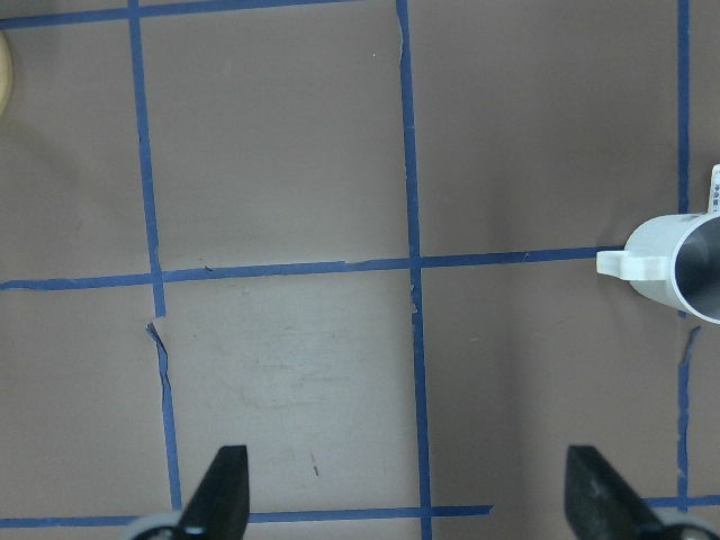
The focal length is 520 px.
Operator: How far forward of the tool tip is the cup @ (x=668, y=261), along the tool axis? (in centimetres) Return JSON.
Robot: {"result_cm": 22.5}
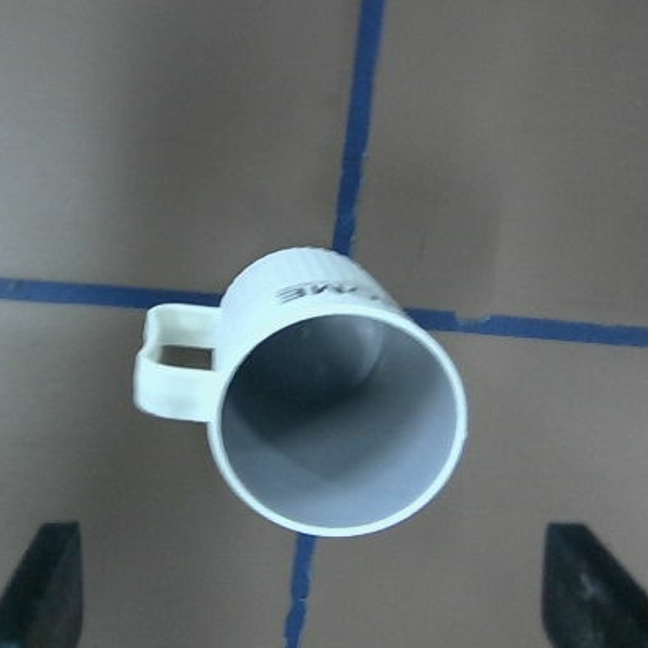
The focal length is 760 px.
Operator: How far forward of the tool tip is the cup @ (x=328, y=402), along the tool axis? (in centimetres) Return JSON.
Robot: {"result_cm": 19.5}
